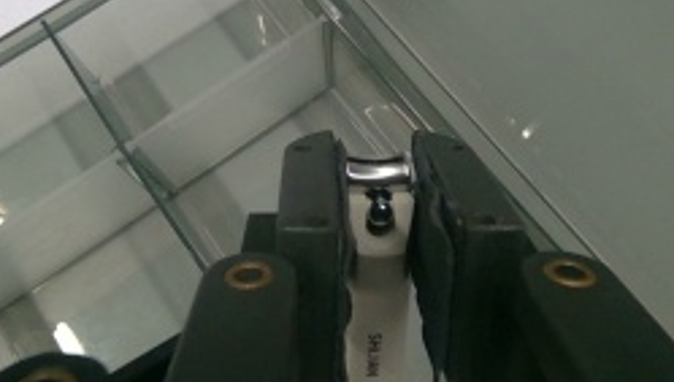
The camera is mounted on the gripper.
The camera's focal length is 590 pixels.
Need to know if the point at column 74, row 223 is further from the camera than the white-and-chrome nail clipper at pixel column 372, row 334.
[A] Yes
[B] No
[A]

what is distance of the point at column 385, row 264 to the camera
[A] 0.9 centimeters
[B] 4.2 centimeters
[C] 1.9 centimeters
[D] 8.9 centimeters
[D]

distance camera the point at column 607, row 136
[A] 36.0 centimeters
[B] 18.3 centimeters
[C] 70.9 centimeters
[B]

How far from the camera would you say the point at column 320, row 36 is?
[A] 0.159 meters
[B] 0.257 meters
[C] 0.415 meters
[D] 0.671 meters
[A]

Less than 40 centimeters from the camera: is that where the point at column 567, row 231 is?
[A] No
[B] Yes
[B]

